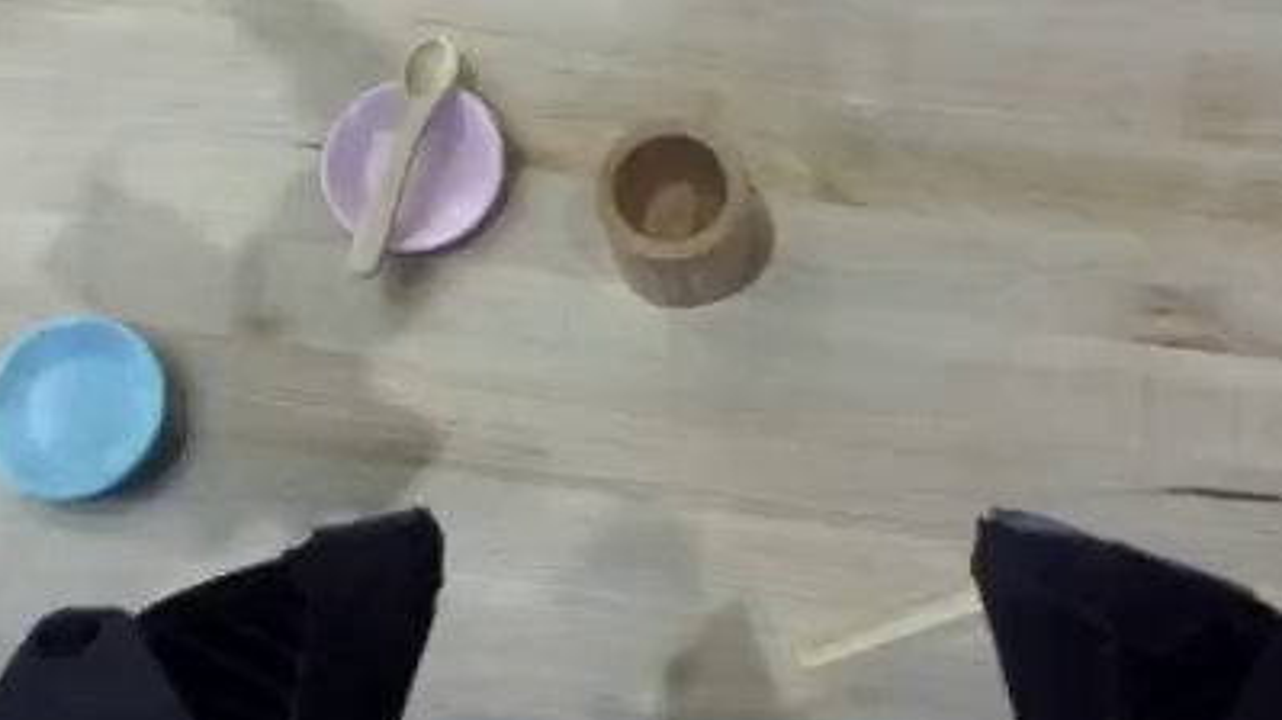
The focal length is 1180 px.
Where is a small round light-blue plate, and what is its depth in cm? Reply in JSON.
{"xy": [72, 403], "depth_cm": 49.8}
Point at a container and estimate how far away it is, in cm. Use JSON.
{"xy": [679, 213], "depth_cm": 47.8}
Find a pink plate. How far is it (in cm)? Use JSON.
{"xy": [454, 188], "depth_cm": 50.3}
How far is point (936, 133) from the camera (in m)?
0.501
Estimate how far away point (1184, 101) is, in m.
0.497
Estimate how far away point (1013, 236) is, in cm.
49.1
